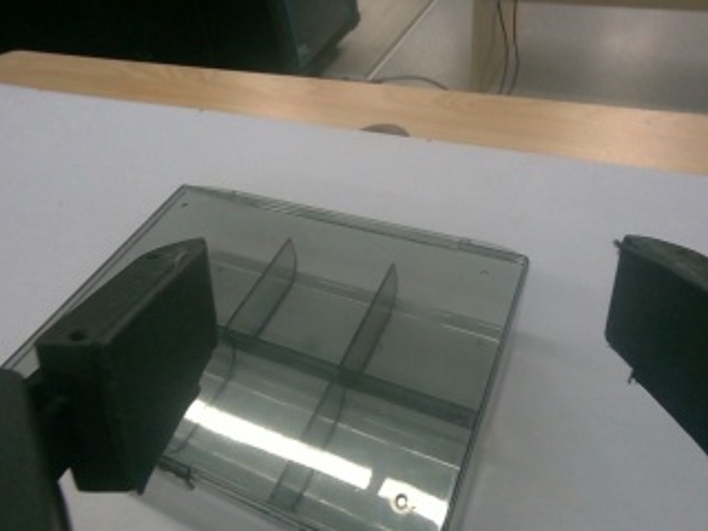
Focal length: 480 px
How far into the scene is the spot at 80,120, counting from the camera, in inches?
17.1 in

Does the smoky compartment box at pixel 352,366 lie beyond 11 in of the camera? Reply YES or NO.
NO

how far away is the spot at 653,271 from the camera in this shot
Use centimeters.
8.4 cm

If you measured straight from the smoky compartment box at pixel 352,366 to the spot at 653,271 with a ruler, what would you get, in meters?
0.158 m

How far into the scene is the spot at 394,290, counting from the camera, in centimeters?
25.0 cm

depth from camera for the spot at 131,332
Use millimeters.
73 mm

